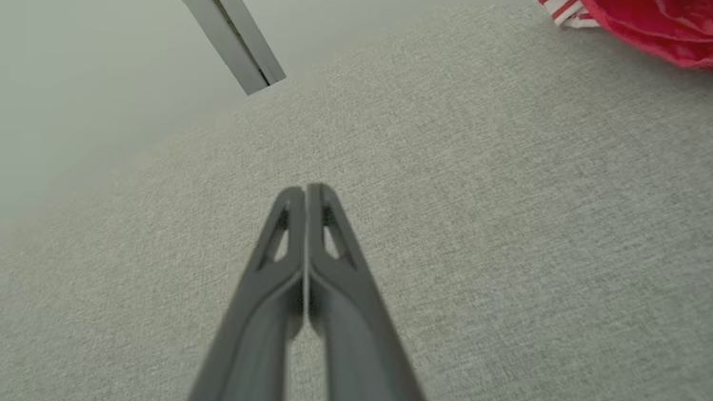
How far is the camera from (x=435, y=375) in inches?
7.42

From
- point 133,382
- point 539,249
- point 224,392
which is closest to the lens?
point 224,392

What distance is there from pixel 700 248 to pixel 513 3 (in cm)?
23.3

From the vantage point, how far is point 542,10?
32.6 centimetres

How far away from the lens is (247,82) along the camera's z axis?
749mm

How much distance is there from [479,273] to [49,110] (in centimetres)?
79.6

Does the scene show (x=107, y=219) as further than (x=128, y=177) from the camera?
No

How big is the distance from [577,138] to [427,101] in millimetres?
94

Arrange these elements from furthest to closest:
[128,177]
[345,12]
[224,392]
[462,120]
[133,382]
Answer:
1. [345,12]
2. [128,177]
3. [462,120]
4. [133,382]
5. [224,392]

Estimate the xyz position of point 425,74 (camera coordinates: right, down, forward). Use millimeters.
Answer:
(47, -86, 325)

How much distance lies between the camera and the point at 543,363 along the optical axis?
179 mm

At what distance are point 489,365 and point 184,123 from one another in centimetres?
70.9

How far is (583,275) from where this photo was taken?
0.633ft

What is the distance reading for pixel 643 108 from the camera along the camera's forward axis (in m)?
0.233

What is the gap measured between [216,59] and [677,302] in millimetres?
683

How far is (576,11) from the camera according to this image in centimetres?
28.7

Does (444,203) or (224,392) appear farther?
(444,203)

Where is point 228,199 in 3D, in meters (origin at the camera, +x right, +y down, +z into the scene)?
(-0.087, -0.001, 0.314)

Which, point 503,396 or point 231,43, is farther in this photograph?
point 231,43

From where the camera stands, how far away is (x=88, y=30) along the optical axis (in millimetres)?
655

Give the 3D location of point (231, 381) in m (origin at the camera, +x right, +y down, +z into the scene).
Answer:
(-0.016, 0.024, 0.062)

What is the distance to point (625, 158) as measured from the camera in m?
0.219

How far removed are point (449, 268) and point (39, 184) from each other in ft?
2.899
